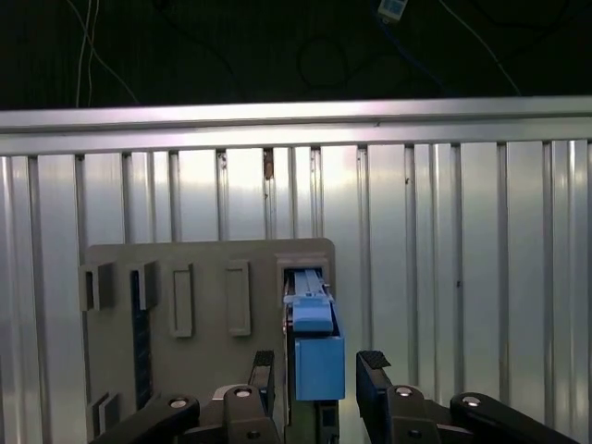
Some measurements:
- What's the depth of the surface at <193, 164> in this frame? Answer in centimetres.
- 30.8 cm
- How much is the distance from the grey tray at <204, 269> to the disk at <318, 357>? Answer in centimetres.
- 17.2 cm
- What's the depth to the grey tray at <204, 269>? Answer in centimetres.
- 30.1 cm
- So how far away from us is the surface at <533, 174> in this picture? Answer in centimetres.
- 31.0 cm
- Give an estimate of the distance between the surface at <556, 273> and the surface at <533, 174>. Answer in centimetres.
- 8.7 cm
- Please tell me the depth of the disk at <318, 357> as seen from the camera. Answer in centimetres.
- 15.1 cm
